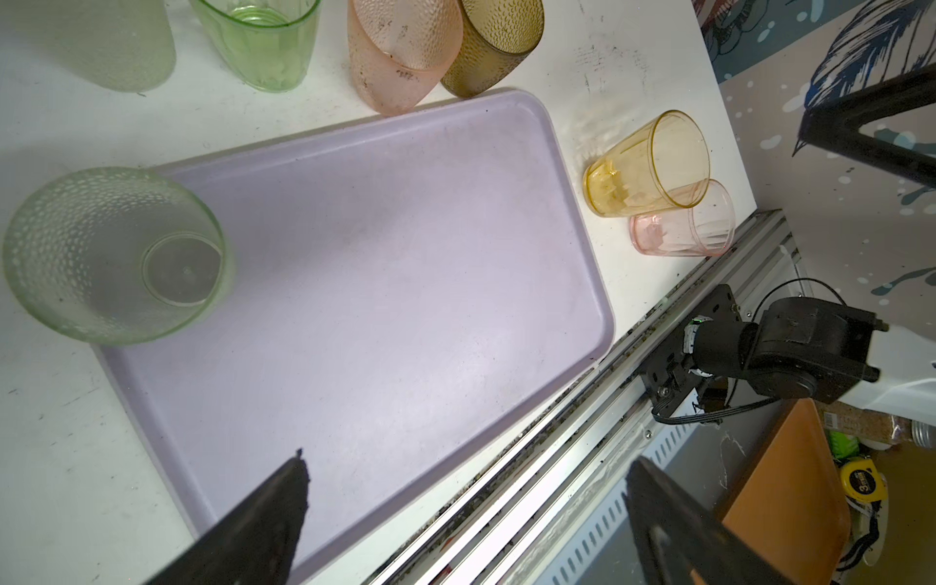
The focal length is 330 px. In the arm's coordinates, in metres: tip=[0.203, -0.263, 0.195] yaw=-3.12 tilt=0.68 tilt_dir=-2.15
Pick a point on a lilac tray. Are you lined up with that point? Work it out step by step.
Lilac tray: at (414, 309)
Spot straight below the gripper: (365, 372)
Gap right in the picture ≈ 0.039 m
Gap up in the picture ≈ 0.046 m
Picture right, in the arm's axes = (cos(yaw), sin(yaw)) = (cos(-3.12), sin(-3.12)) = (-1.000, -0.022)
Picture up, in the arm's axes = (-sin(yaw), cos(yaw)) = (0.022, -1.000)
Move = gap right × picture right + gap up × picture up = 0.039 × (-1.000, -0.022) + 0.046 × (0.022, -1.000) = (-0.038, -0.047) m
Goal = tip + move = (0.203, -0.263) + (-0.038, -0.047) = (0.165, -0.310) m
Distance to move = √((-0.038)² + (-0.047)²) = 0.060 m
Lined up (within 0.02 m)? 0.060 ≥ 0.02, so no
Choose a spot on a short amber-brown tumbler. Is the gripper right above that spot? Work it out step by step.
Short amber-brown tumbler: at (479, 71)
Spot straight below the gripper: (365, 372)
Gap right in the picture ≈ 0.073 m
Gap up in the picture ≈ 0.218 m
Picture right, in the arm's axes = (cos(yaw), sin(yaw)) = (cos(-3.12), sin(-3.12)) = (-1.000, -0.022)
Picture up, in the arm's axes = (-sin(yaw), cos(yaw)) = (0.022, -1.000)
Move = gap right × picture right + gap up × picture up = 0.073 × (-1.000, -0.022) + 0.218 × (0.022, -1.000) = (-0.068, -0.220) m
Goal = tip + move = (0.203, -0.263) + (-0.068, -0.220) = (0.135, -0.483) m
Distance to move = √((-0.068)² + (-0.220)²) = 0.230 m
Lined up (within 0.02 m)? 0.230 ≥ 0.02, so no
